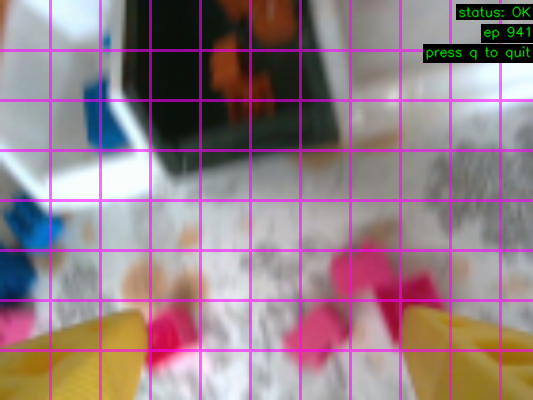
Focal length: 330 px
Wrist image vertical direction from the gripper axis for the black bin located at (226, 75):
up
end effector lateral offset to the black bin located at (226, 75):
left: 3.0 cm
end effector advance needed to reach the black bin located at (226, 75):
17.6 cm
